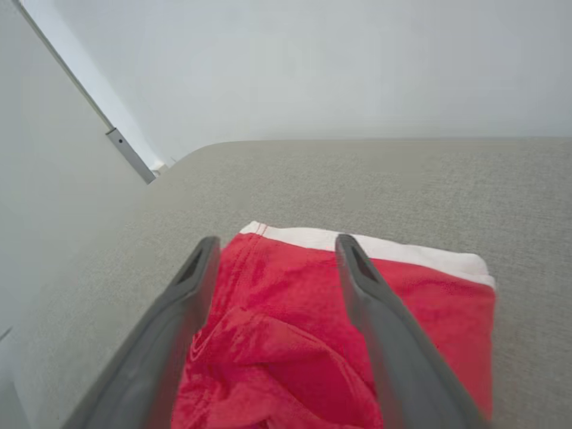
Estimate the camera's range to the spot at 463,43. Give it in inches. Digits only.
15.5
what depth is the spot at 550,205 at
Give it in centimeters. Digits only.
20.8
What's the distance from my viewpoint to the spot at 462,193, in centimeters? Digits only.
25.4
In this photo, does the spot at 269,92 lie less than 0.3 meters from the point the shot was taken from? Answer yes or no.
No
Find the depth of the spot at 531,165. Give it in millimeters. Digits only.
251
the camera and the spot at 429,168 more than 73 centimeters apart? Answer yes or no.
No
